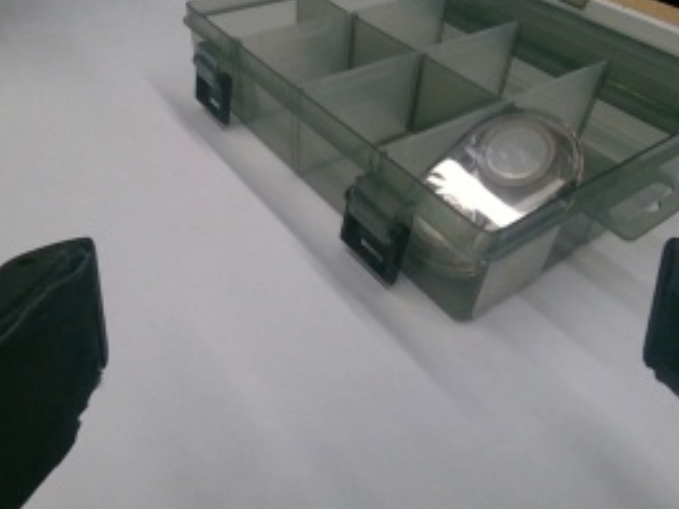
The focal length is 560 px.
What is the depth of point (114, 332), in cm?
17.4
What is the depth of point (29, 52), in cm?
31.2
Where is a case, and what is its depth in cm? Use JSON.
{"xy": [489, 112], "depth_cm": 20.4}
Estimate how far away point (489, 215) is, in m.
0.18
